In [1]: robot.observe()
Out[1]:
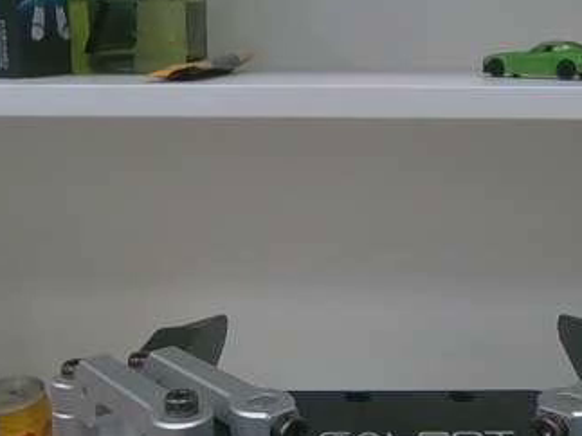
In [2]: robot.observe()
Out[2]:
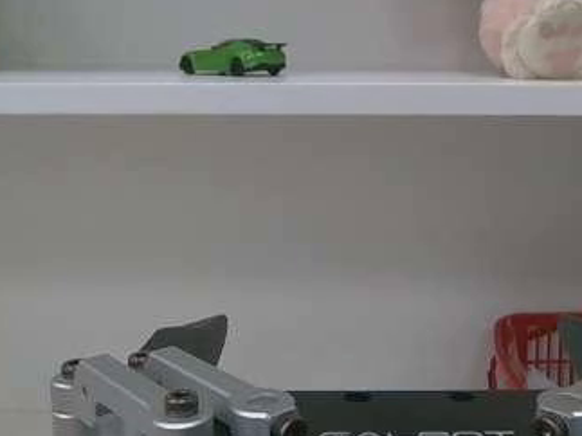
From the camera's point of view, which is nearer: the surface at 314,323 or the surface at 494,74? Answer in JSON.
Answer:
{"answer": "surface at 494,74"}
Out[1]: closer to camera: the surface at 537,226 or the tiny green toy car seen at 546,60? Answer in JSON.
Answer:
{"answer": "tiny green toy car seen at 546,60"}
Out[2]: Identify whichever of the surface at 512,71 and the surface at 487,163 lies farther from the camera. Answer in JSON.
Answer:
{"answer": "surface at 487,163"}
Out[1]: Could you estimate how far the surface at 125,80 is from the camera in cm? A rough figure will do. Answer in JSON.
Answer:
{"answer_cm": 45}
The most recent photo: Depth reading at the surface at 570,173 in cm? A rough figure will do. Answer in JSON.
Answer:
{"answer_cm": 63}
